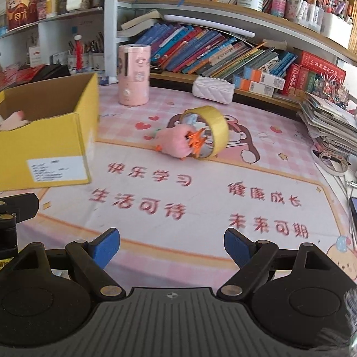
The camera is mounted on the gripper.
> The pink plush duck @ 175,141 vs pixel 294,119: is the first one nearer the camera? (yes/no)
Yes.
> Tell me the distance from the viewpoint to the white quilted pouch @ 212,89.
553 mm.
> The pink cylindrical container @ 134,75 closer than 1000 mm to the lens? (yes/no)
Yes.
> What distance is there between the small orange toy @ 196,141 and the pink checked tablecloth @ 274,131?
302 mm.
